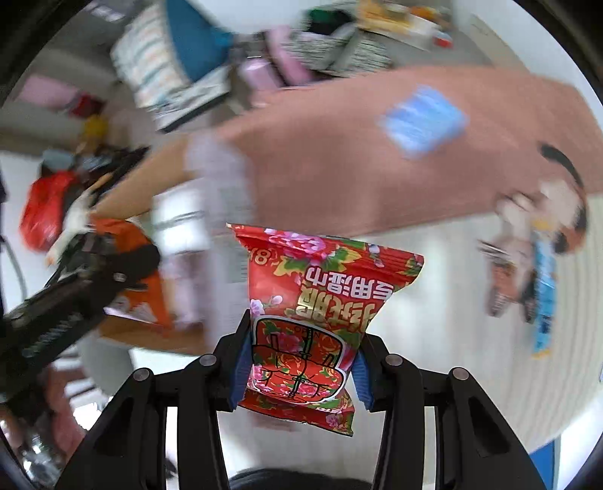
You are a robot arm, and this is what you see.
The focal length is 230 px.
**Question:** The spot at pixel <190, 141> closer than 90 mm to the lens?
**Answer:** no

**Question:** I need to know: is the spot at pixel <326, 244> over 50 mm from the camera?
**Answer:** yes

**Question:** Kindly provide the distance between the spot at pixel <190, 141> and the spot at pixel <326, 244>. In mm, please. Leave out the unit.
**Answer:** 249

**Question:** In this image, is the spot at pixel <418, 211> over 200 mm away from the camera?
**Answer:** yes

**Question:** The spot at pixel <333, 352> is how far from the camera, in mm? Leave out the unit.
**Answer:** 91

**Question:** Distance between the spot at pixel <314, 367> and the spot at pixel <333, 352> please
In mm, please. Leave out the unit.
**Answer:** 12

**Question:** Which object, the spot at pixel <368, 158> or the spot at pixel <246, 157>, has more distance to the camera?
**Answer:** spot at pixel <246, 157>

**Question:** how far between the spot at pixel <418, 211> and the spot at pixel <368, 158>
In mm, please. Leave out the unit.
**Answer:** 89

